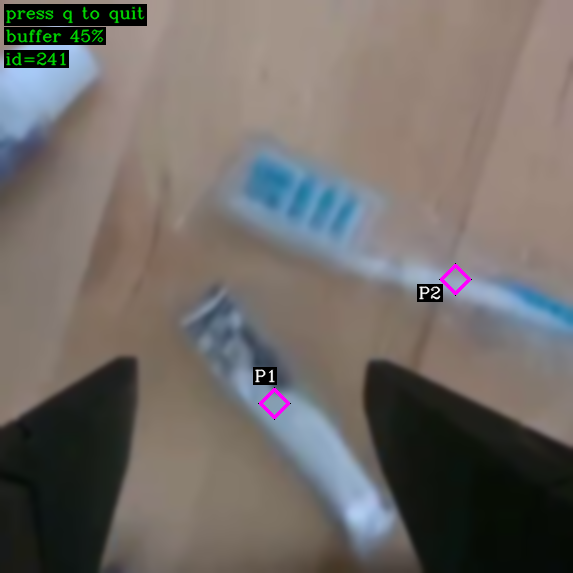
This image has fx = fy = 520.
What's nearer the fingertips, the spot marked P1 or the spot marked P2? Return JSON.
{"estimate": "spot marked P1"}
